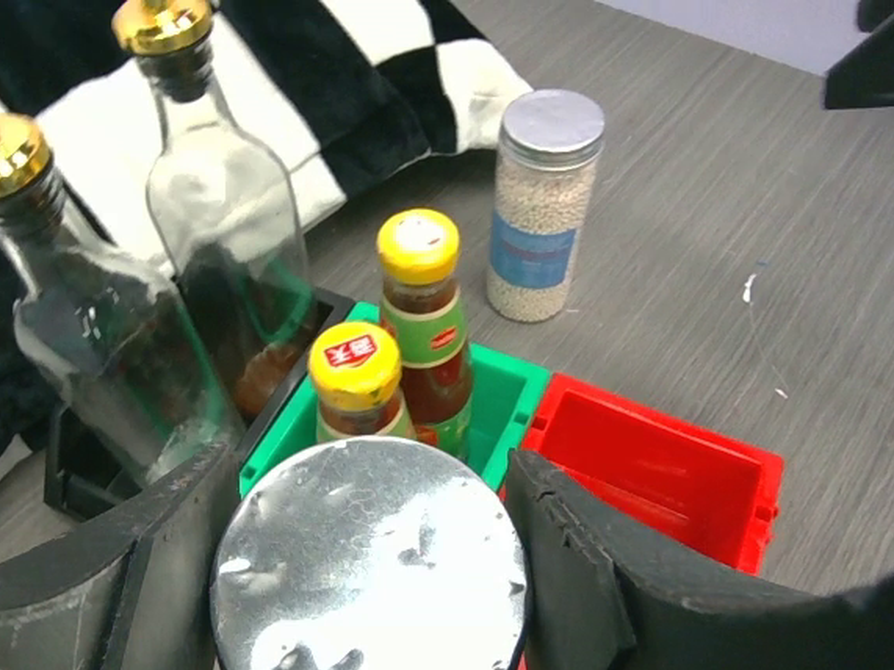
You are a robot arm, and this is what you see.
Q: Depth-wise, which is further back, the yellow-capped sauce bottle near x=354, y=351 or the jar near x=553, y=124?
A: jar
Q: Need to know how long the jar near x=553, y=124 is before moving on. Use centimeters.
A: 15.2
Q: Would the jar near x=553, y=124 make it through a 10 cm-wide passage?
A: yes
